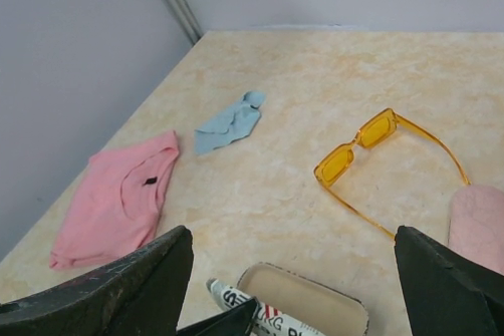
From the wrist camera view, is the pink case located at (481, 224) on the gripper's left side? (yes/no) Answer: No
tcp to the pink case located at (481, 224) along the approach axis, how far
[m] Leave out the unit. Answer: 0.15
